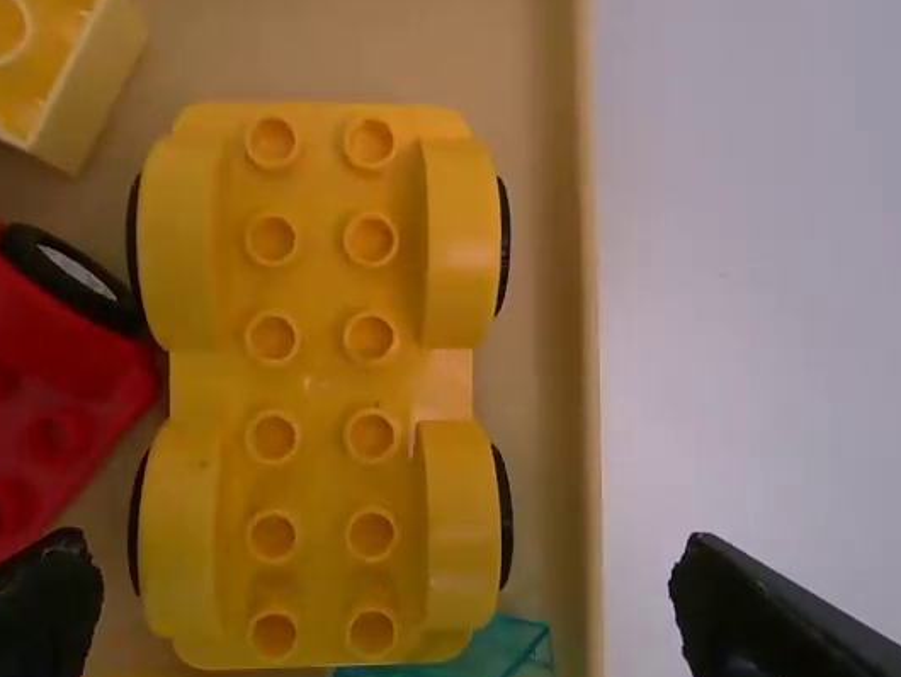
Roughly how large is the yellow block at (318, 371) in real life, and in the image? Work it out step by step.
Actual size ≈ 9.3 cm
Edges: (318, 106), (318, 664)
Size in pixels = 664 − 106 = 558 px
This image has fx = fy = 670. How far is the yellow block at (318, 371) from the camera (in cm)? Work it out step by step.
Distance from the camera = focal length × actual size / size in pixels = 670 × 9.3 / 558 = 11.2 cm
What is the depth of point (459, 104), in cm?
13.2
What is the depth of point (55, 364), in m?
0.10
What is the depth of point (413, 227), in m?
0.11
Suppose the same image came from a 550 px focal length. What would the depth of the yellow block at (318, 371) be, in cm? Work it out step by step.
Distance from the camera = focal length × actual size / size in pixels = 550 × 9.3 / 558 = 9.2 cm
